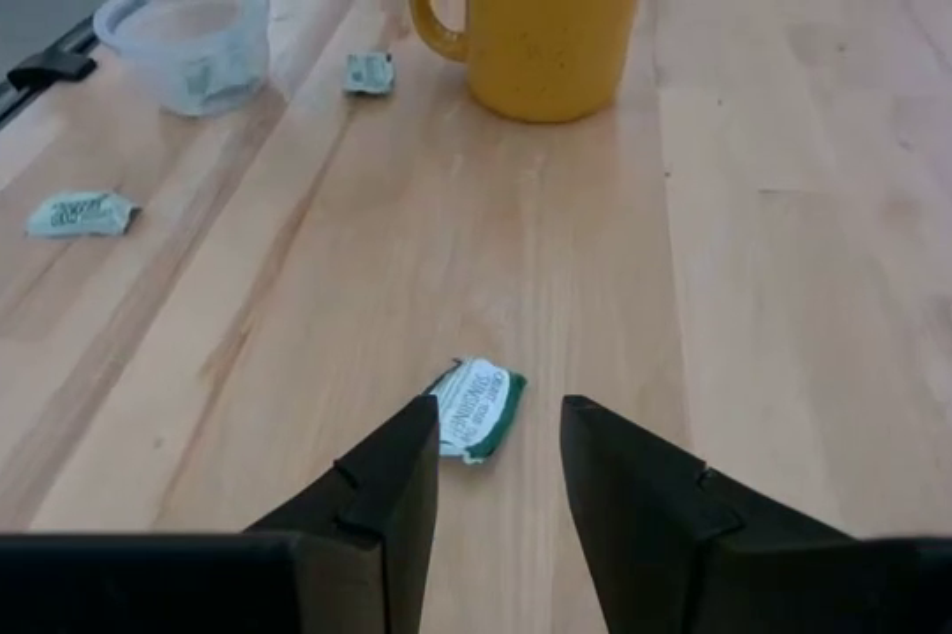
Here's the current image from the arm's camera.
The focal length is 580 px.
[request] Viewing the camera frame correctly, on which side of the gripper is the yellow mug, right or left?
[reply] right
[request] If you crop this photo a little at a time from the top edge, which of the yellow mug or the pale green packet at 476,390 gets cut off first?
[reply] the yellow mug
[request] Which way should the gripper move sideways to bump into the yellow mug, left or right, from the camera's view?
[reply] right
